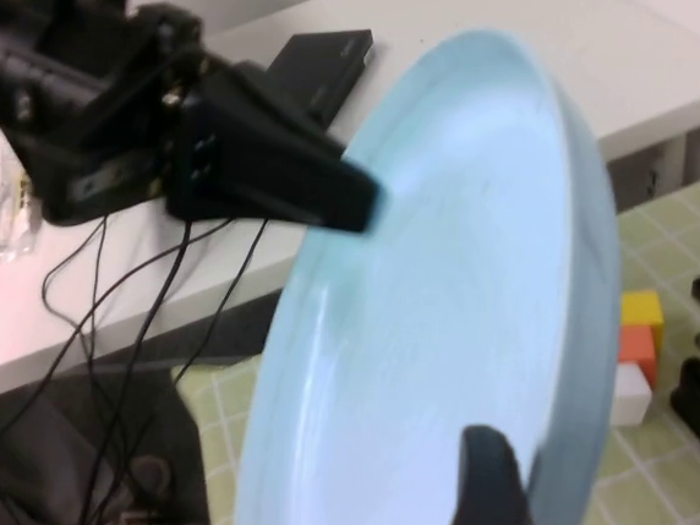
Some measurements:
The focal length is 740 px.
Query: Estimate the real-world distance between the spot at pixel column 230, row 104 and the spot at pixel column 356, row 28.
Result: 848 mm
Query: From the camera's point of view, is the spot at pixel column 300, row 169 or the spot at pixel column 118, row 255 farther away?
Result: the spot at pixel column 118, row 255
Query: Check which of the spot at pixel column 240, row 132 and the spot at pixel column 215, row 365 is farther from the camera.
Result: the spot at pixel column 215, row 365
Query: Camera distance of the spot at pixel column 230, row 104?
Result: 252 mm
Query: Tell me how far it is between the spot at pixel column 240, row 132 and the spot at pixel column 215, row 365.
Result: 477 mm
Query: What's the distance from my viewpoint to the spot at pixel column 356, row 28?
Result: 1053 mm
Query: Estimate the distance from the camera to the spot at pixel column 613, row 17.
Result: 905 mm
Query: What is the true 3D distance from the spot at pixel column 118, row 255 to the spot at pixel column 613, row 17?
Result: 639 mm
